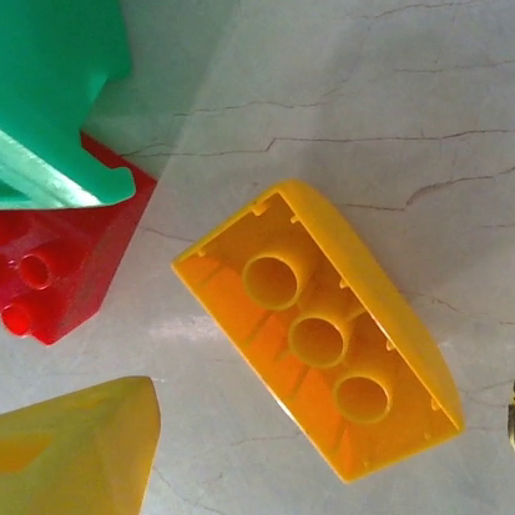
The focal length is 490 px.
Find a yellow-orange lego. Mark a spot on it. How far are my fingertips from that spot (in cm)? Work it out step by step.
Where the fingertips would meet: at (332, 402), depth: about 9.3 cm
Yellow-orange lego: at (284, 274), depth: about 10.4 cm
Ahead = object depth - fingertip depth = 10.4 - 9.3 = 1.1 cm
Right of the fingertips: about -1.0 cm
Down from the fingertips: about -2.3 cm
Straight-line distance = sqrt(ahead^2 + right^2 + down^2) = sqrt(1.1^2 + (-1.0)^2 + (-2.3)^2) = 2.7 cm
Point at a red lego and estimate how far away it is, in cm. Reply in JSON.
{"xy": [40, 266], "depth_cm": 11.4}
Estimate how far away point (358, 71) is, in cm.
10.6
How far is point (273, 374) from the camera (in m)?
0.102
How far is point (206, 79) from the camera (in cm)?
11.4
